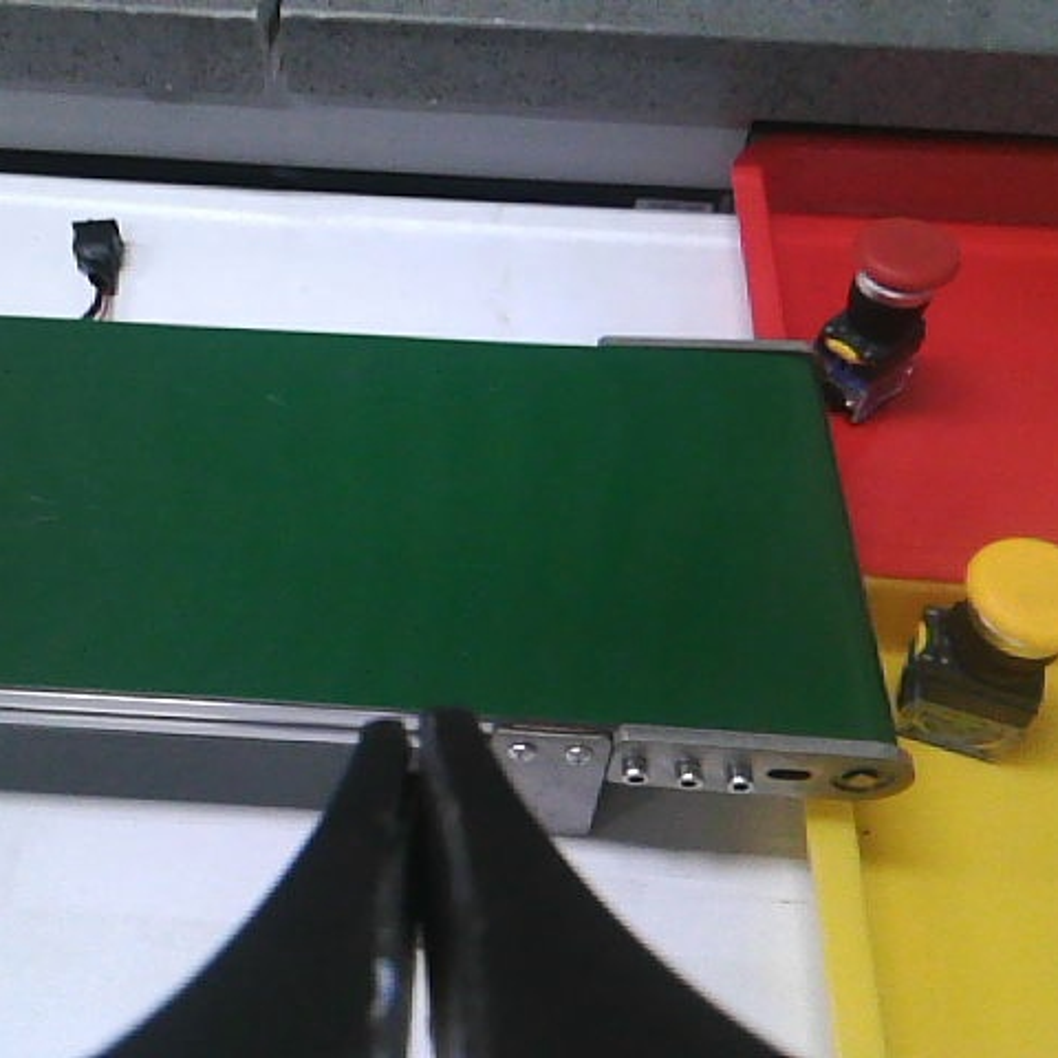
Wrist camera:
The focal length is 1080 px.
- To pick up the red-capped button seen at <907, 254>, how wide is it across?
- Approximately 3.6cm
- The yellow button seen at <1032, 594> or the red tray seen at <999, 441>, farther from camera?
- The red tray
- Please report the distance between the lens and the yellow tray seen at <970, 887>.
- Approximately 33.5cm
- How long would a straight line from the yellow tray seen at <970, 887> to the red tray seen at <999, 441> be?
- Approximately 19.3cm
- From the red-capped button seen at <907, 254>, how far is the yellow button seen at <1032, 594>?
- Approximately 14.8cm
